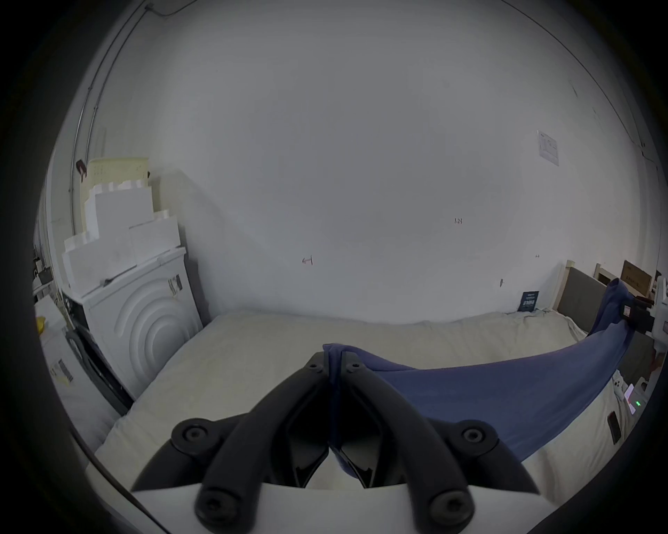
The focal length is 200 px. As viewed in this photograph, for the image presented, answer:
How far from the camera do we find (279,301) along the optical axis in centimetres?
90.1

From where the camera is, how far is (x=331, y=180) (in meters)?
0.71

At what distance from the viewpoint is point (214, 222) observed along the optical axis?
31.62 inches

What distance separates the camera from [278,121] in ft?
2.08

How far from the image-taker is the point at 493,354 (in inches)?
21.85

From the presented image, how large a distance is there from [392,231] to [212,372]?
83.3 centimetres

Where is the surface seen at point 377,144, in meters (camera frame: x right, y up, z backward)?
(0.162, 0.468, -0.643)

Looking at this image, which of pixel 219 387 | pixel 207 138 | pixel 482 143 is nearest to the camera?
pixel 219 387

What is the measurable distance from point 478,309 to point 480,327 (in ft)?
0.46

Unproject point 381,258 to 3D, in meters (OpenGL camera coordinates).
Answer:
(0.190, 0.040, -0.793)

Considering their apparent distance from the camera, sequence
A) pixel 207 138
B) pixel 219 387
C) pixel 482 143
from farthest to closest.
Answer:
pixel 207 138 → pixel 482 143 → pixel 219 387

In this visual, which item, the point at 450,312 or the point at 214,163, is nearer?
the point at 214,163

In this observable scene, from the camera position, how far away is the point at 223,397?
1.410ft

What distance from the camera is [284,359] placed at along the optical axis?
2.004ft

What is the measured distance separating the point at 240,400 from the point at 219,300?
649 millimetres

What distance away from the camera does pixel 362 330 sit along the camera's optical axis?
2.606ft

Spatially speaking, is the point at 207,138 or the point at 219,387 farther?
the point at 207,138

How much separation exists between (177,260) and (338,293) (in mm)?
751

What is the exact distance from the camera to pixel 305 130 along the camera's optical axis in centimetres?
64.4

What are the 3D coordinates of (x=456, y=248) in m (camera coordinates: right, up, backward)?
(0.527, 0.086, -0.748)

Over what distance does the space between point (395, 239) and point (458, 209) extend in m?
0.30

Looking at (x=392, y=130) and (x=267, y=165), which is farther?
(x=267, y=165)

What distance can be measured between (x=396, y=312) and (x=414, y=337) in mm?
162
